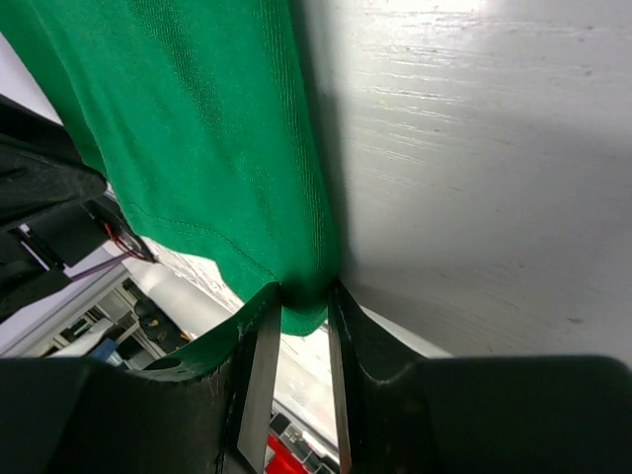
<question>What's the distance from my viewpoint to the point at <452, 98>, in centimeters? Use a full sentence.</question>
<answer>The distance from the camera to the point at <452, 98> is 6.5 centimeters.</answer>
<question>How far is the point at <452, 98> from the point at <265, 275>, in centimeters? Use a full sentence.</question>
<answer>The vector from the point at <452, 98> to the point at <265, 275> has a length of 11.0 centimeters.</answer>
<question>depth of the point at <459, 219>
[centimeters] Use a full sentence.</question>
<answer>The point at <459, 219> appears at a camera distance of 8.3 centimeters.</answer>
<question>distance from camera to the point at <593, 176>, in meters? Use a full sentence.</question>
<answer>The point at <593, 176> sits 0.058 meters from the camera.</answer>
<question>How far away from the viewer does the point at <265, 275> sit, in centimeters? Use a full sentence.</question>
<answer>Measured from the camera, the point at <265, 275> is 15.8 centimeters away.</answer>
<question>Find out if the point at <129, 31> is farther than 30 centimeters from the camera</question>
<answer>no</answer>
